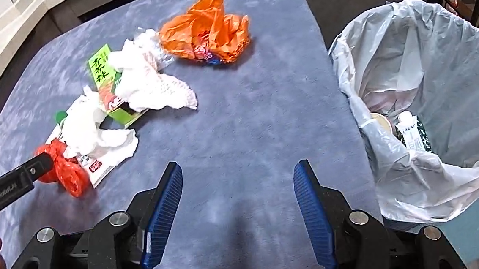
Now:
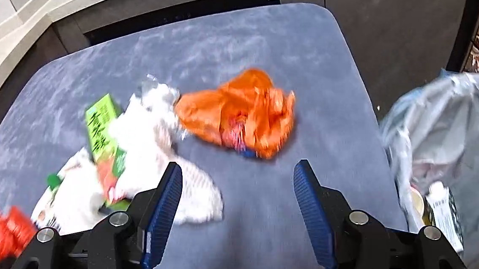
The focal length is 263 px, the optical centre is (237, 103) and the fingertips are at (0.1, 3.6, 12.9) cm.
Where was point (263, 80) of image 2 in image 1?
[218, 1]
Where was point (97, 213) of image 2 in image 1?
[99, 127]
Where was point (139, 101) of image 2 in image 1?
[132, 42]
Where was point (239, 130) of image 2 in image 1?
[206, 42]
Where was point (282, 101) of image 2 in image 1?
[238, 21]
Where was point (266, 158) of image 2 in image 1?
[228, 63]
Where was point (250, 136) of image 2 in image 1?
[212, 43]
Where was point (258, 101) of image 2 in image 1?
[216, 17]
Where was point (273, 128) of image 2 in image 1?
[232, 39]
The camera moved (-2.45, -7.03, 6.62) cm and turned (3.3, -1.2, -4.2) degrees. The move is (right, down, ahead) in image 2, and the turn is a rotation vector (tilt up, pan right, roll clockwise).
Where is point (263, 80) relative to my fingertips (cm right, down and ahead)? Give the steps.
In image 1: (218, 1)
Lens distortion: too large to triangulate
Depth ≈ 17.7 cm
Right of the camera = (x − centre x) × depth / focal length = (263 − 237) × 17.7 / 263 = 1.7 cm
Down from the camera = (y − centre y) × depth / focal length = (80 − 103) × 17.7 / 263 = -1.5 cm
From the fingertips = (right, down, depth) − fingertips = (1.7, -1.5, 17.7) − (0.1, 3.6, 12.9) = (1.6, -5.1, 4.8) cm
Between the fingers? no
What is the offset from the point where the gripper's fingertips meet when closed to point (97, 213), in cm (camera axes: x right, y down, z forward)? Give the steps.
In image 1: (99, 127)
Lens distortion: too large to triangulate
Depth ≈ 19.8 cm
Right of the camera ≈ -12.8 cm
Down from the camera ≈ 10.0 cm
From the fingertips = (right, down, depth) − fingertips = (-12.8, 10.0, 19.8) − (0.1, 3.6, 12.9) = (-12.9, 6.4, 6.9) cm
Between the fingers? no
